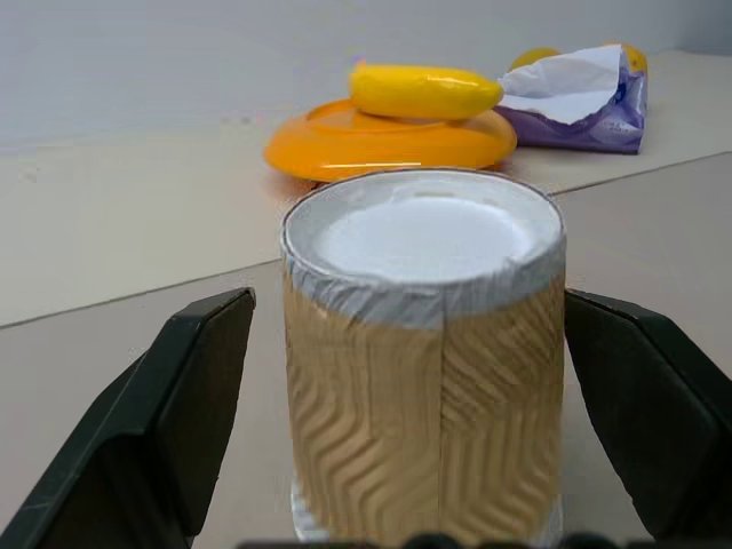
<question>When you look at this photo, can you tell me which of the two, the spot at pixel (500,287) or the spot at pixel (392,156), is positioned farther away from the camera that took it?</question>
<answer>The spot at pixel (392,156)</answer>
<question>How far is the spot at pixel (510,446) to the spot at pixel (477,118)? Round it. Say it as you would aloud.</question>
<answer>Twenty-seven centimetres</answer>
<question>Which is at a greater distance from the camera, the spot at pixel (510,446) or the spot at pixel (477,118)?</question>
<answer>The spot at pixel (477,118)</answer>
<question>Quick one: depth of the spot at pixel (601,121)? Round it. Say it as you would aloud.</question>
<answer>Thirty-five centimetres</answer>
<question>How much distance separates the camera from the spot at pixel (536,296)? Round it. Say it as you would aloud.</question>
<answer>Seven centimetres</answer>
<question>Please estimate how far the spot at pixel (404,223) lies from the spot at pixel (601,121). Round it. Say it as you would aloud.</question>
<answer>Thirty-three centimetres</answer>
